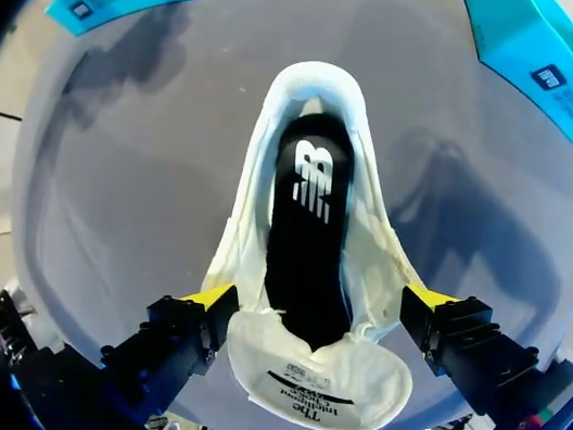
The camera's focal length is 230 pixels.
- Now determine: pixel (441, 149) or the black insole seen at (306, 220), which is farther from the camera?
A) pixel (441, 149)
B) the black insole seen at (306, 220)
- A) pixel (441, 149)
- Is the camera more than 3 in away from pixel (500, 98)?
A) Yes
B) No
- A) Yes
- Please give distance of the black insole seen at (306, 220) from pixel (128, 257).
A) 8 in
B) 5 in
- A) 8 in
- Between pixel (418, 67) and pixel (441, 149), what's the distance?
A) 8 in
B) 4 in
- B) 4 in
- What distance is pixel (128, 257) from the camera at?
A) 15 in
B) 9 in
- B) 9 in
